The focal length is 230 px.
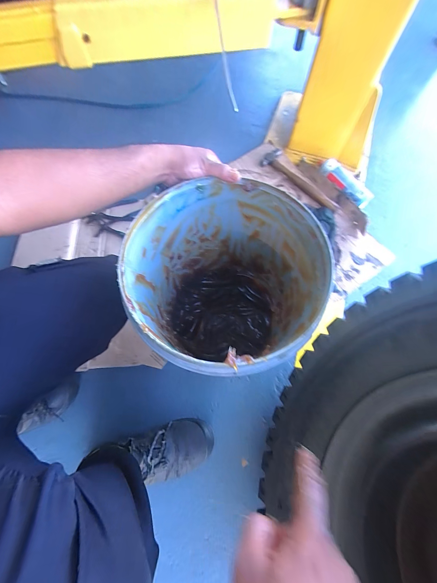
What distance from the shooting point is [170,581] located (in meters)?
0.472

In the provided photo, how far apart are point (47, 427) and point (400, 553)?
0.690 metres

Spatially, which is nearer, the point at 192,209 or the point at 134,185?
the point at 134,185

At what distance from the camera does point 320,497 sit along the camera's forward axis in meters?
0.195

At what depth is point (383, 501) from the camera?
332 millimetres

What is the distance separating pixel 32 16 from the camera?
0.569 meters

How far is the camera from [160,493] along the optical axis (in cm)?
52.2

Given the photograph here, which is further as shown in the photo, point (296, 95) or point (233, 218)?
point (296, 95)

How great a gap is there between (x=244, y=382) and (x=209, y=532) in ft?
1.030

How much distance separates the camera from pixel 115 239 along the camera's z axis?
30.40 inches

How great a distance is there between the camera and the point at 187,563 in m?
0.484

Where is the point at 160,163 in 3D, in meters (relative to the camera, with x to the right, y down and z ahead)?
(-0.091, -0.201, 0.364)

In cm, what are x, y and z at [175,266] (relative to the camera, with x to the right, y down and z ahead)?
(-10.0, -5.9, 53.9)

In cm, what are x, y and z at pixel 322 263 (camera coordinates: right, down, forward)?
(15.8, -4.2, 35.3)

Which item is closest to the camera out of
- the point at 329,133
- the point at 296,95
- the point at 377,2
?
the point at 377,2

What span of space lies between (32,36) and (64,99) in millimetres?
684

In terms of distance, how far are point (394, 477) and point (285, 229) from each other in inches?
16.25

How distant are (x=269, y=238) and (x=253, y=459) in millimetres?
507

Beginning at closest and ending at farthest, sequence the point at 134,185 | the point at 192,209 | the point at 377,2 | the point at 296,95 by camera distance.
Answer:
the point at 134,185 → the point at 192,209 → the point at 377,2 → the point at 296,95

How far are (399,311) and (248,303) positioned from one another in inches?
14.06

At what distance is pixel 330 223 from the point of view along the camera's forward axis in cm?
76.6

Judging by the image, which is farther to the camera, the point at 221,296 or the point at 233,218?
the point at 221,296

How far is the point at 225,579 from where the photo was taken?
1.554 feet
